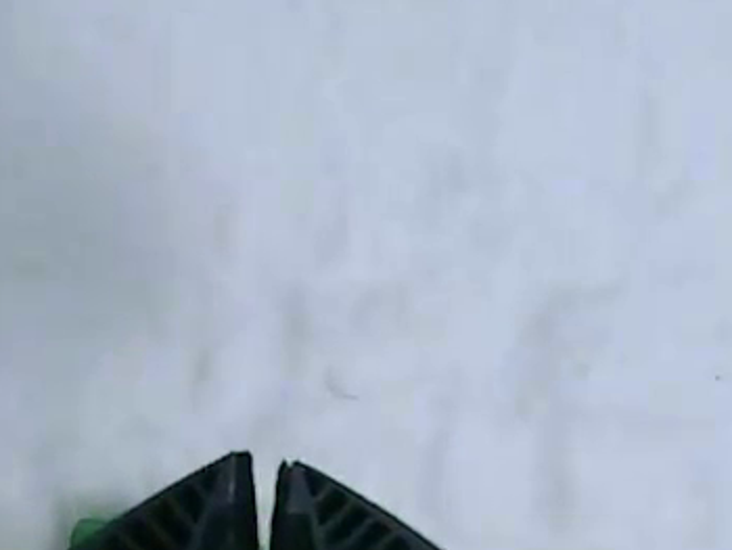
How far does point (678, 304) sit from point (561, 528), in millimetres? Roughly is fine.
Approximately 46mm.
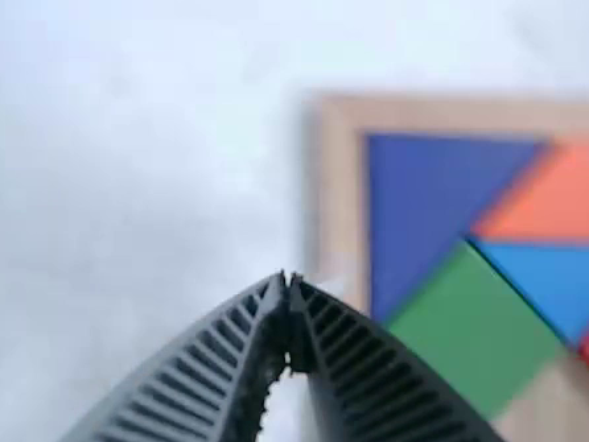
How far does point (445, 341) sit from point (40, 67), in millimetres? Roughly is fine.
Approximately 126mm.
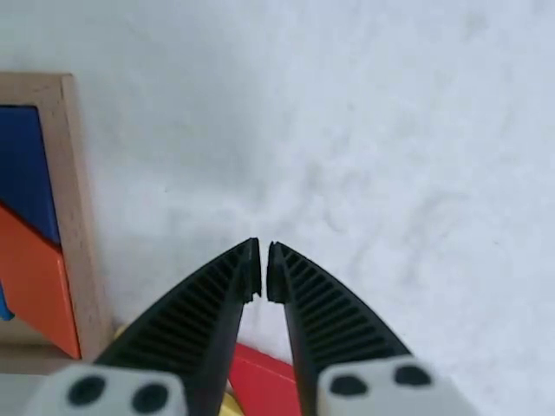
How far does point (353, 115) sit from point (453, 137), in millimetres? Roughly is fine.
Approximately 36mm.
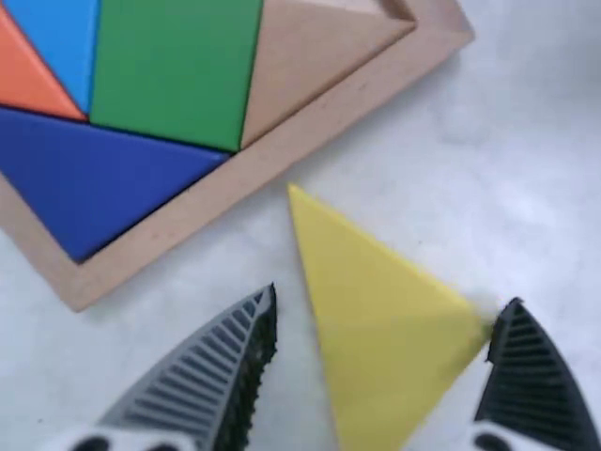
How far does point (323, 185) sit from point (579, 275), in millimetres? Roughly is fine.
Approximately 76mm.
